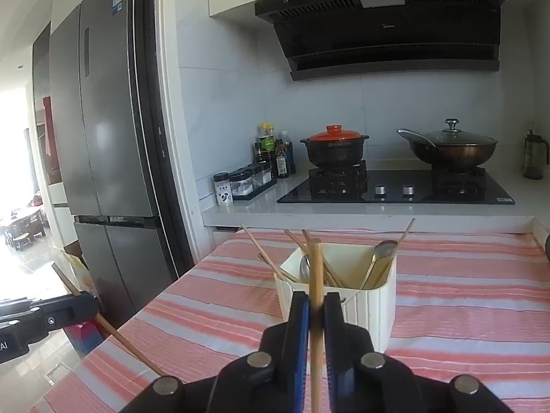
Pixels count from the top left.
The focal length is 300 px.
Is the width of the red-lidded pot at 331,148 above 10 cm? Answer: yes
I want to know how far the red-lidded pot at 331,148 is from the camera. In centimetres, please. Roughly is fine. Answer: I'd estimate 104 cm.
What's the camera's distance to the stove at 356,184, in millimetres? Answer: It's 1063 mm away.
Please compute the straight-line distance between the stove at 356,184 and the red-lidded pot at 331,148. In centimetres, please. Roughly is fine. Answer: About 15 cm apart.
